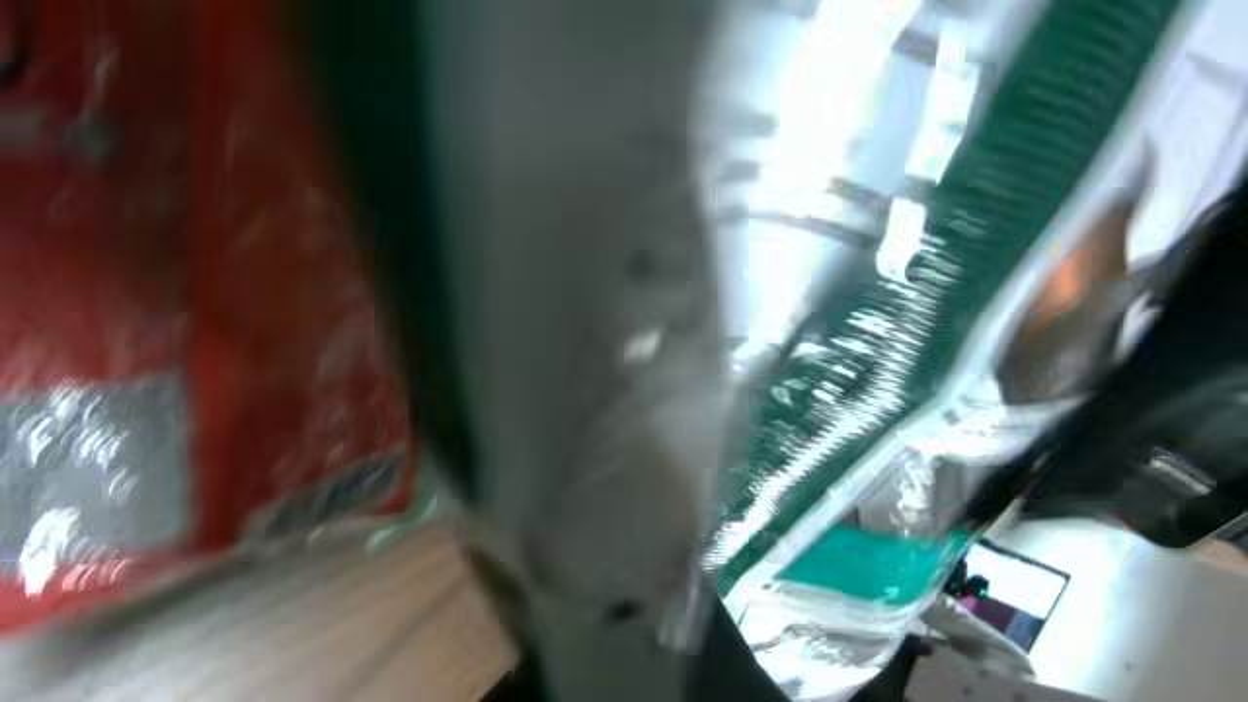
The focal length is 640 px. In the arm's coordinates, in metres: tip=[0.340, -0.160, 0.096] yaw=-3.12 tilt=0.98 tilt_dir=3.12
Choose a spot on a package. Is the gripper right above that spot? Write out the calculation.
Package: pixel (205, 420)
Going straight down, the gripper lands at: (328, 415)
Gap right in the picture ≈ -0.023 m
Gap up in the picture ≈ 0.011 m
Picture right, in the arm's axes = (cos(yaw), sin(yaw)) = (cos(-3.12), sin(-3.12)) = (-1.000, -0.022)
Picture up, in the arm's axes = (-sin(yaw), cos(yaw)) = (0.022, -1.000)
Move = gap right * picture right + gap up * picture up = -0.023 * (-1.000, -0.022) + 0.011 * (0.022, -1.000) = (0.023, -0.010) m
Target = tip + move = (0.340, -0.160) + (0.023, -0.010) = (0.363, -0.170) m
Length of the move = sqrt(0.023^2 + (-0.010)^2) = 0.025 m
Lined up (within 0.02 m)? 0.025 >= 0.02, so no
